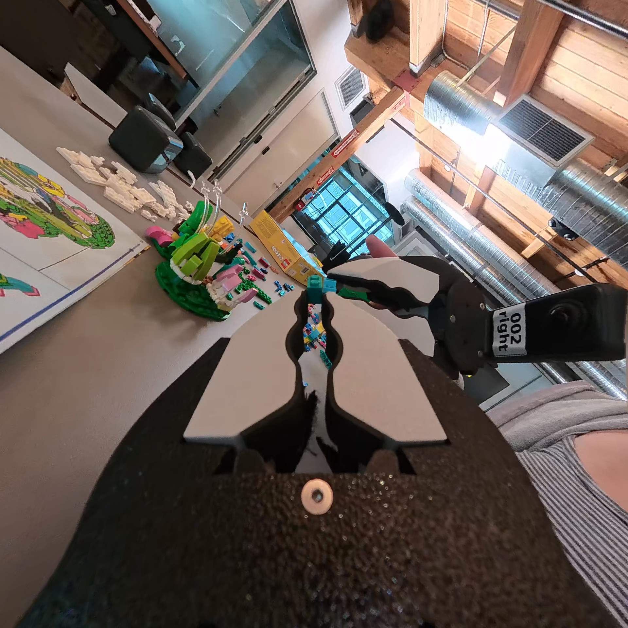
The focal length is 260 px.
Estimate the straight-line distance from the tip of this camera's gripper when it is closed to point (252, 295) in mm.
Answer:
108

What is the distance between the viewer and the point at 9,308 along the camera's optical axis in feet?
0.332

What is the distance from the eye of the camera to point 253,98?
4.164 metres

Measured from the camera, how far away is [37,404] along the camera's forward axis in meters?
0.098

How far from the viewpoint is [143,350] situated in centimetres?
15.3

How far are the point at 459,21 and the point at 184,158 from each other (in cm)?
407.7

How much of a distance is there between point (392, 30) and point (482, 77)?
152.4 cm

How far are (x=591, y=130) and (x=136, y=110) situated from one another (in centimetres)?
391.6

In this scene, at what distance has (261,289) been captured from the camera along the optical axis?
426mm

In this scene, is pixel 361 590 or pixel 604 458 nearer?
pixel 361 590

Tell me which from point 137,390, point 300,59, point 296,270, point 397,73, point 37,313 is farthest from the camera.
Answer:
point 300,59

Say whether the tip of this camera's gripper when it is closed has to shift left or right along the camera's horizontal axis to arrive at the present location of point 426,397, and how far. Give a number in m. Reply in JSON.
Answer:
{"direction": "right", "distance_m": 0.031}

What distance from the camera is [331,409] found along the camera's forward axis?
72 mm

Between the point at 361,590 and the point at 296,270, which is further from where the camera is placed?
the point at 296,270

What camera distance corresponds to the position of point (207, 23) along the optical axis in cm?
290.7

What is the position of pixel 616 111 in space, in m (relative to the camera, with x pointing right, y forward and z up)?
(2.597, 2.265, 1.739)

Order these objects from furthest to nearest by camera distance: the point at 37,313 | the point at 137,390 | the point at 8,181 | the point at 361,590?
the point at 8,181, the point at 137,390, the point at 37,313, the point at 361,590

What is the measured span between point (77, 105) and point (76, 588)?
481 mm

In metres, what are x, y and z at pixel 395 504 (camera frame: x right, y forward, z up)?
(0.015, 0.049, -0.035)

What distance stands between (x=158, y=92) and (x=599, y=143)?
190.94 inches

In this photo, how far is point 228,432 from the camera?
0.211 feet

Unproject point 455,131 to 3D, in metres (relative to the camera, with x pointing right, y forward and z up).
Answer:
(1.475, 2.741, 1.894)

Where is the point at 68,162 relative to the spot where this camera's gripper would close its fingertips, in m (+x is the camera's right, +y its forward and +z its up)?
(-0.208, 0.079, 0.118)

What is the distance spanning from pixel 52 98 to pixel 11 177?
211 millimetres

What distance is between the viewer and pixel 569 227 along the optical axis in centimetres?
236.8

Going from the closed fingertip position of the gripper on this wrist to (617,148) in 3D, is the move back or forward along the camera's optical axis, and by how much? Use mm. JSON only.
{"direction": "forward", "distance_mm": 2302}

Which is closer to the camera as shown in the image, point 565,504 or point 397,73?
point 565,504
